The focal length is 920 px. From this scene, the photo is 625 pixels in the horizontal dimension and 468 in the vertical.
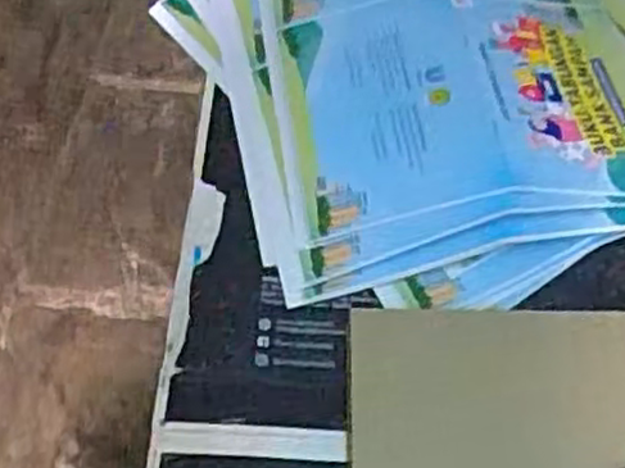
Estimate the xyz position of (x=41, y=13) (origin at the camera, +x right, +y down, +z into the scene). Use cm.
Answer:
(-50.5, -41.1, 169.7)

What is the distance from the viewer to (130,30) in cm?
166.5

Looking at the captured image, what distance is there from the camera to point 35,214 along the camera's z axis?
1478 mm

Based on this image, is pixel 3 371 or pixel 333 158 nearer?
pixel 333 158

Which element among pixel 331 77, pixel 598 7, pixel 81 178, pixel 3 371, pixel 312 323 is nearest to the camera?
pixel 312 323

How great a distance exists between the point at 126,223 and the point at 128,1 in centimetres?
55.4

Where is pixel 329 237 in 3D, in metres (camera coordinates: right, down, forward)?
(0.009, 0.002, 0.482)

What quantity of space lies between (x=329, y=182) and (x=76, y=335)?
94.5 centimetres

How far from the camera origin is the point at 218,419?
441mm

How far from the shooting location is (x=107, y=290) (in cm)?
142.3

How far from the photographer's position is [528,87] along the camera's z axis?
0.52m

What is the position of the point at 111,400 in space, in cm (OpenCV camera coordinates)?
(-27.2, 22.4, 126.5)

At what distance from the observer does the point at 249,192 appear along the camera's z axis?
1.689 ft

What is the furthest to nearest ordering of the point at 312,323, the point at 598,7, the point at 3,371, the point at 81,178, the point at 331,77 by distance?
the point at 81,178 → the point at 3,371 → the point at 598,7 → the point at 331,77 → the point at 312,323

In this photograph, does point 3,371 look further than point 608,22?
Yes

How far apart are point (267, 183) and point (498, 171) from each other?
0.13 m

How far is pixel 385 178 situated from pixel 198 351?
134 millimetres

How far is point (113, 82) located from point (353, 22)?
4.082 feet

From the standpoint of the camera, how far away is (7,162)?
1530mm

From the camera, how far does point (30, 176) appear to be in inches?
59.34

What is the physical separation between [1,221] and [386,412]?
47.02 inches

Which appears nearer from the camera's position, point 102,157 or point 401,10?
point 401,10

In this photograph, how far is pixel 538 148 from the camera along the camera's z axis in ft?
1.62
